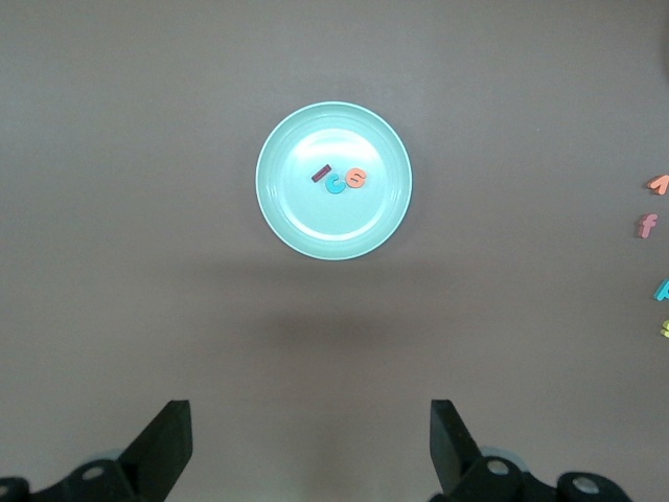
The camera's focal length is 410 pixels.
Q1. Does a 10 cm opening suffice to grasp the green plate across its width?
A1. no

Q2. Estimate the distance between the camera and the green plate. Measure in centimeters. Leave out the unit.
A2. 53.6

